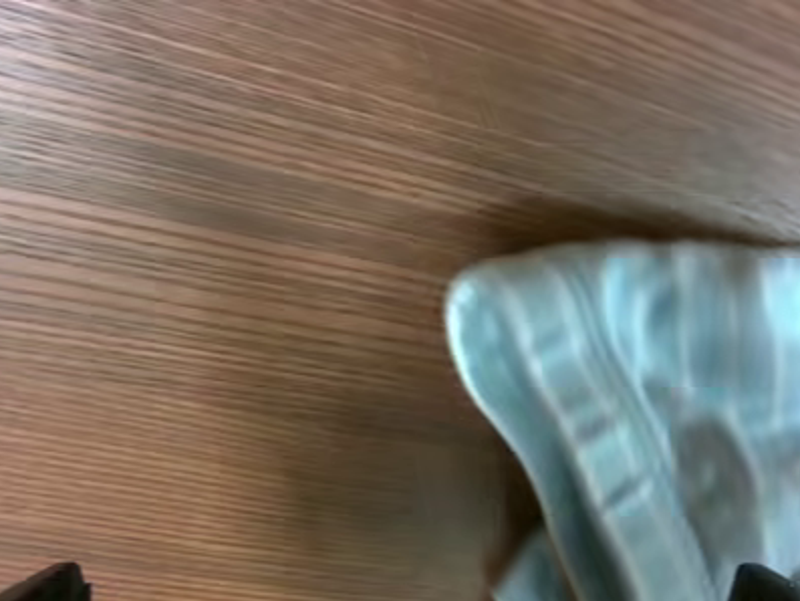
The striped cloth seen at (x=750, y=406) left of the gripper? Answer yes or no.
No

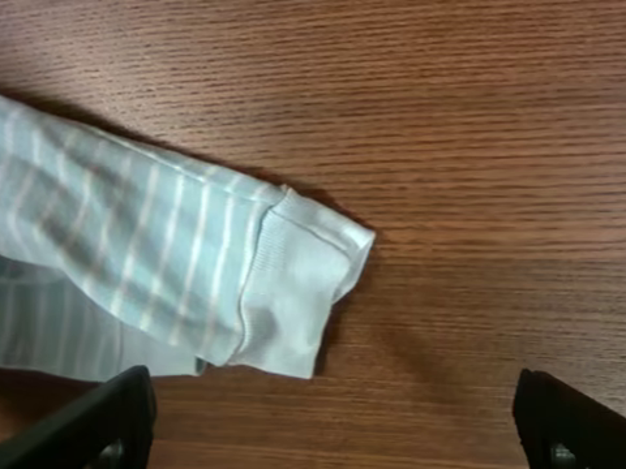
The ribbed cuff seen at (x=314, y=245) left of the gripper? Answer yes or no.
Yes

